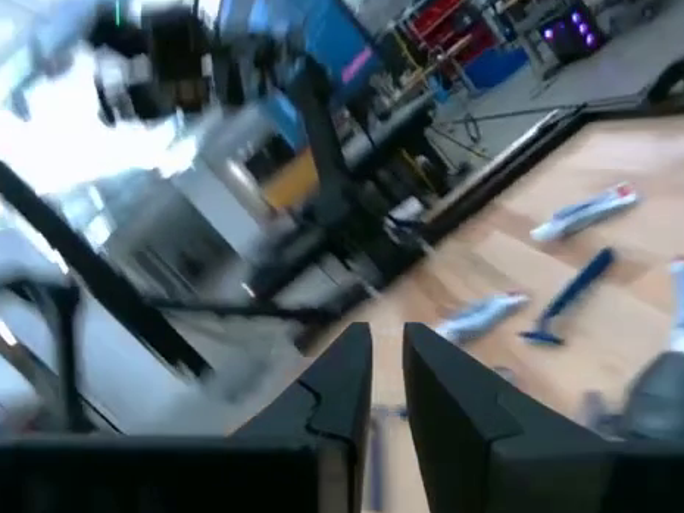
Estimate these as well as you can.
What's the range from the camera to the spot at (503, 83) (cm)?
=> 530.5 centimetres
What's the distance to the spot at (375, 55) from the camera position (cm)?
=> 107.9 centimetres
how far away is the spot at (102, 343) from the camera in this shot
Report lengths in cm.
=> 437.5 centimetres
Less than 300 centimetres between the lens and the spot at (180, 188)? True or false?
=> false
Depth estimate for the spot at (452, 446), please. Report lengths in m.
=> 0.072 metres
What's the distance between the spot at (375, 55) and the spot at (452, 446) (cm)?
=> 111.9 centimetres
